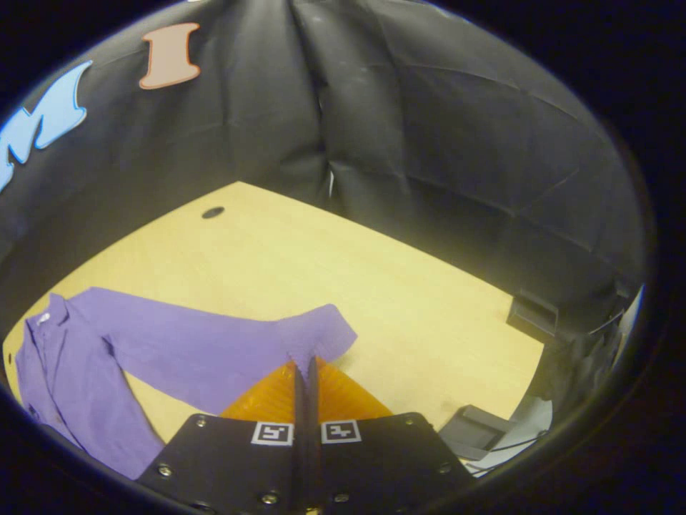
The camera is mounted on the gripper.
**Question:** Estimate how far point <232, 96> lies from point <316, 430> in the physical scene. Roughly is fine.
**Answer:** 69 cm

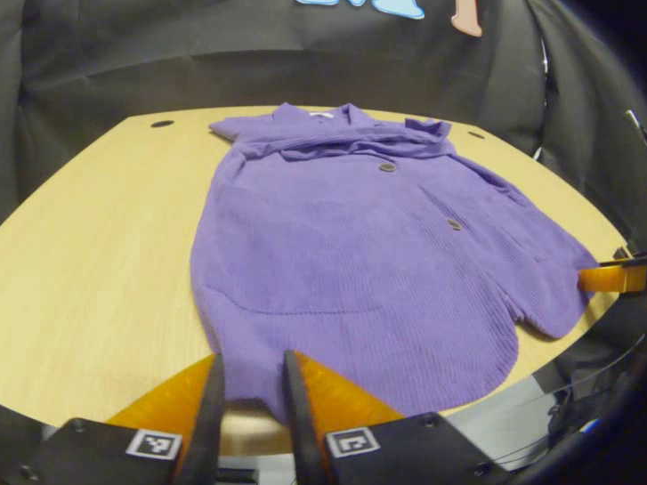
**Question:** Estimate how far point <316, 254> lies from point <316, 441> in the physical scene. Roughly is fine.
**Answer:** 18 cm

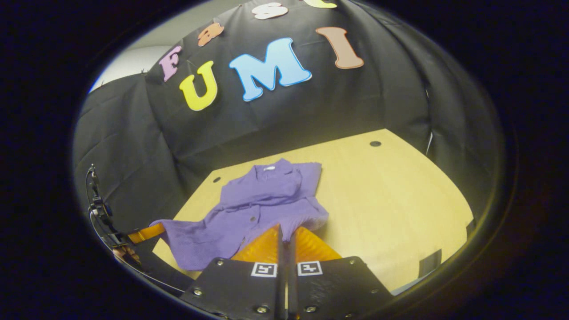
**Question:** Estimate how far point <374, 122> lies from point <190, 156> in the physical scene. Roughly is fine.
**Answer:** 117 cm

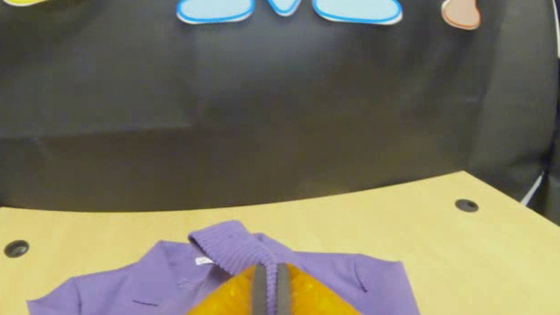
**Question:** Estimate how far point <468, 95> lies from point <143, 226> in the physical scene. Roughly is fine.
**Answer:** 76 cm

